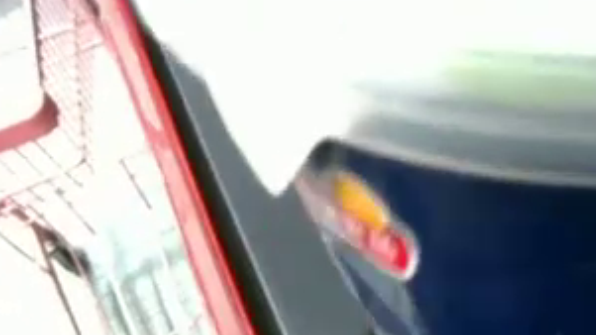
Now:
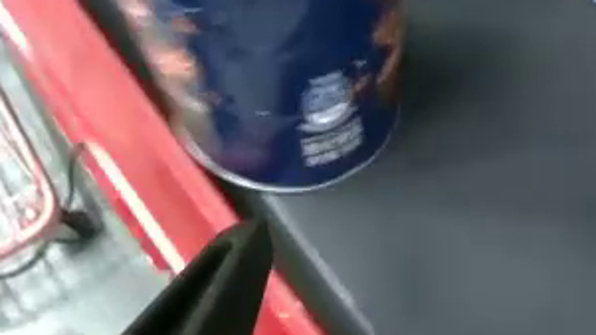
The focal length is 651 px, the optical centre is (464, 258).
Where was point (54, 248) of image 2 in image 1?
out of view
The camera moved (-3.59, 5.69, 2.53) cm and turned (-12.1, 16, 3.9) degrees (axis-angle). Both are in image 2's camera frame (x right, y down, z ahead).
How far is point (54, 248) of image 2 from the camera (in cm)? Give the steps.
Match in image 1: out of view, so can't triangulate
Estimated depth ≈ 108.8 cm
